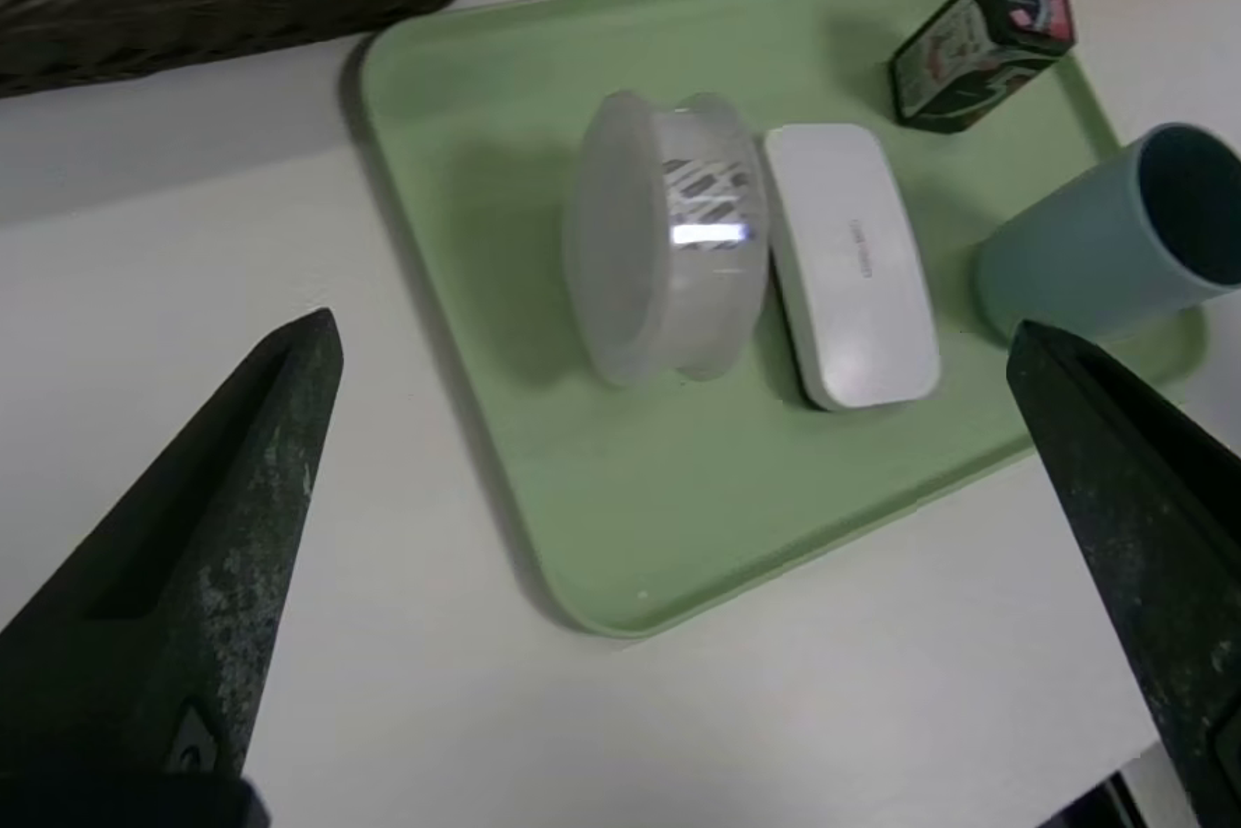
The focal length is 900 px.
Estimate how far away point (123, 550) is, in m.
0.080
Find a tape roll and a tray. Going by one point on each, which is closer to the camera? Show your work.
Tape roll: pixel (668, 245), depth ≈ 28.6 cm
Tray: pixel (688, 483), depth ≈ 36.8 cm
Comparison: 28.6 < 36.8
Closer: tape roll
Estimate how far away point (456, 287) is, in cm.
36.1
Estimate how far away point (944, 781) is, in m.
0.369
